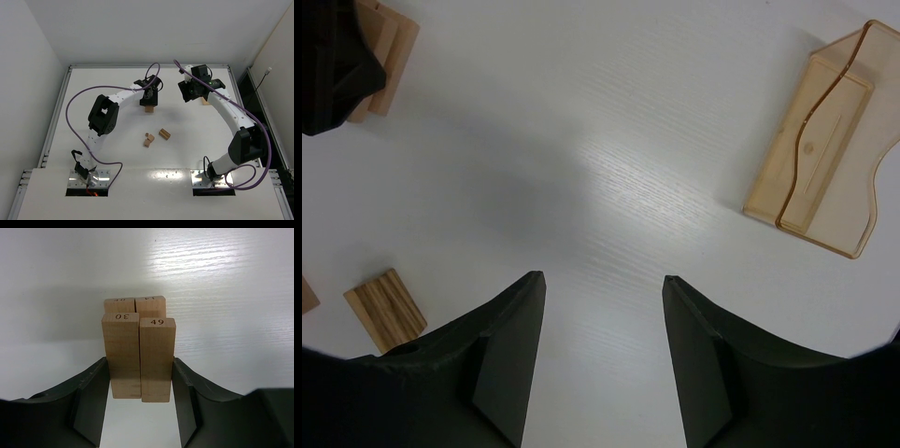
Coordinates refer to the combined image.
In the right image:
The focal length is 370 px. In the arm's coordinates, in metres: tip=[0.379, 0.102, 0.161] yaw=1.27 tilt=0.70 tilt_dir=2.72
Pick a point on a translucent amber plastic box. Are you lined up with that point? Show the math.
Translucent amber plastic box: at (825, 177)
Where the gripper would land if lowered vertically: (581, 221)
Offset right in the picture ~ 0.229 m
Offset up in the picture ~ 0.038 m
Picture right, in the arm's axes = (cos(yaw), sin(yaw)) = (cos(1.27), sin(1.27)) = (0.296, 0.955)
Picture up, in the arm's axes = (-sin(yaw), cos(yaw)) = (-0.955, 0.296)
Move = offset right * picture right + offset up * picture up = 0.229 * (0.296, 0.955) + 0.038 * (-0.955, 0.296) = (0.031, 0.230) m
Goal = tip + move = (0.379, 0.102) + (0.031, 0.230) = (0.410, 0.332) m
Length of the move = sqrt(0.031**2 + 0.230**2) = 0.232 m
Lined up (within 0.02 m)? 0.232 >= 0.02, so no
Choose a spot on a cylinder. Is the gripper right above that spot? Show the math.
Cylinder: at (383, 308)
Where the gripper would land if lowered vertically: (581, 221)
Offset right in the picture ~ -0.159 m
Offset up in the picture ~ -0.064 m
Picture right, in the arm's axes = (cos(yaw), sin(yaw)) = (cos(1.27), sin(1.27)) = (0.296, 0.955)
Picture up, in the arm's axes = (-sin(yaw), cos(yaw)) = (-0.955, 0.296)
Move = offset right * picture right + offset up * picture up = -0.159 * (0.296, 0.955) + (-0.064) * (-0.955, 0.296) = (0.014, -0.171) m
Goal = tip + move = (0.379, 0.102) + (0.014, -0.171) = (0.393, -0.069) m
Length of the move = sqrt(0.014**2 + (-0.171)**2) = 0.172 m
Lined up (within 0.02 m)? 0.172 >= 0.02, so no
